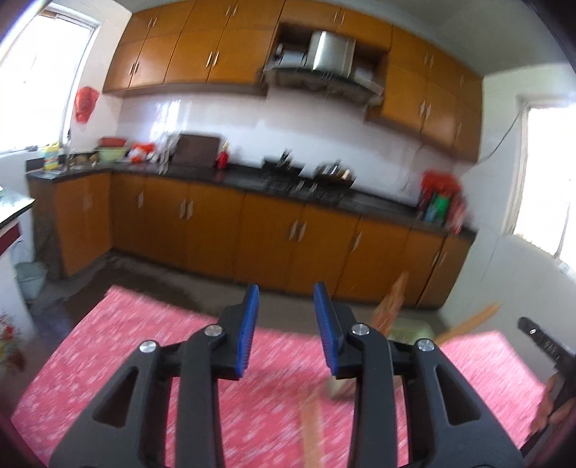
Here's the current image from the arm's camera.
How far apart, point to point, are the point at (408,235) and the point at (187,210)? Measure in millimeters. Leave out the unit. 1564
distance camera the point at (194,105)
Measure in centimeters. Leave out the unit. 166.9
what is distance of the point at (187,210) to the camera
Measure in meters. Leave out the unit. 1.385
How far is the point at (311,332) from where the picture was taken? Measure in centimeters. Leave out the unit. 131.4
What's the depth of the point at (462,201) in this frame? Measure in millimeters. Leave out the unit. 1509
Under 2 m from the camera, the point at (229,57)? Yep.
